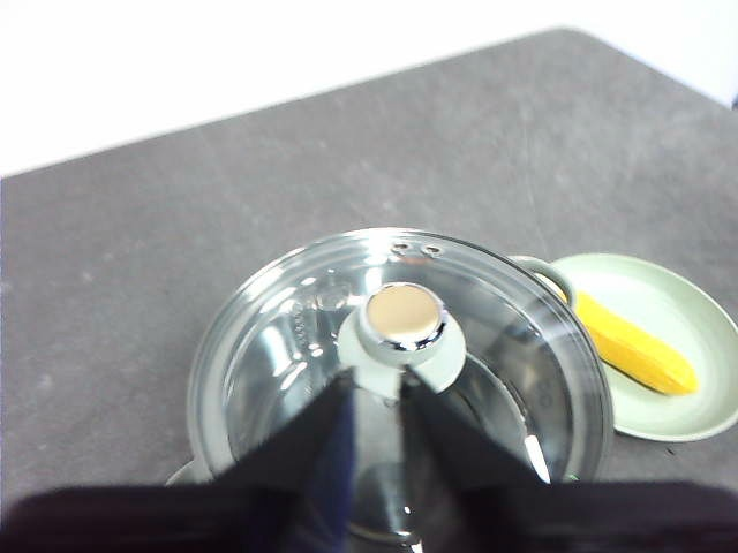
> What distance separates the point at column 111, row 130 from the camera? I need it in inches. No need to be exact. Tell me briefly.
27 inches or so.
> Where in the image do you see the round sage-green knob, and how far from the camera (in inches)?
column 403, row 317, 10 inches
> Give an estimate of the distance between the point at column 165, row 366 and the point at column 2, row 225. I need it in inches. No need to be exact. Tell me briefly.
It comes to 12 inches.
